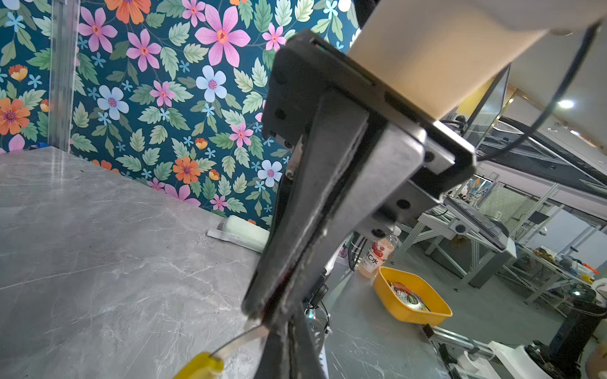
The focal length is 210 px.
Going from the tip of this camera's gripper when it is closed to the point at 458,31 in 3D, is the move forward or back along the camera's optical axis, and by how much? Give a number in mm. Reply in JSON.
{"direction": "back", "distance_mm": 25}

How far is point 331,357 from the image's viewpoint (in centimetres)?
45.1

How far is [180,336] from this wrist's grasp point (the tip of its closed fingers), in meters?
0.372

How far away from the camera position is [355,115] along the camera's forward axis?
0.270ft

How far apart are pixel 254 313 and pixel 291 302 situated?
1.3 cm

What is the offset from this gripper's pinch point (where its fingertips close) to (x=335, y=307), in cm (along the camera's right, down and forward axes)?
(12.0, 24.1, 47.6)

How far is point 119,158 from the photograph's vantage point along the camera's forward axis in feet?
2.240

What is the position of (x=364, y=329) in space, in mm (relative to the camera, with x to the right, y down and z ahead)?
(191, 335, 551)

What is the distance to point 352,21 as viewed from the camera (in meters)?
0.547

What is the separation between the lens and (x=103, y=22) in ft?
1.805

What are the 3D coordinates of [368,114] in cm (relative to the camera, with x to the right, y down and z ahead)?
(3.0, -2.8, 8.3)

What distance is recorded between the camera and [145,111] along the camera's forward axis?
24.90 inches

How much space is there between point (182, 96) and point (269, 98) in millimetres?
634

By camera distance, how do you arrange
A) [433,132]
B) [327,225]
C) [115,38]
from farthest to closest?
[115,38] → [433,132] → [327,225]

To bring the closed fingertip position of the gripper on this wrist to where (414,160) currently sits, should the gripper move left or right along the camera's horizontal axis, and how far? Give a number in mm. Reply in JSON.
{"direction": "right", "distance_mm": 49}

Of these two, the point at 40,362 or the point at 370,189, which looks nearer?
the point at 370,189

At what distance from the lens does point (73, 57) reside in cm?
57.2

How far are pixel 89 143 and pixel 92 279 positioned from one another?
499mm

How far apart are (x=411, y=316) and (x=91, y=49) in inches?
44.88

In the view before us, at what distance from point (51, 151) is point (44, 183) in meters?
0.163

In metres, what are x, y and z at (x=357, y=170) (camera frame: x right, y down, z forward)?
(0.025, -0.008, 0.080)

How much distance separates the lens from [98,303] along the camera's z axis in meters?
0.346

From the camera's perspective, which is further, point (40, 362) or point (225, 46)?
point (225, 46)

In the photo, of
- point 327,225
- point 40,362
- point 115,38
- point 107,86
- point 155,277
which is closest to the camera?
point 327,225

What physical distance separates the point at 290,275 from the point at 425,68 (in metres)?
0.089

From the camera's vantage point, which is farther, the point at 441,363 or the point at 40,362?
the point at 441,363

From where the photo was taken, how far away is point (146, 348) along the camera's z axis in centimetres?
32.6
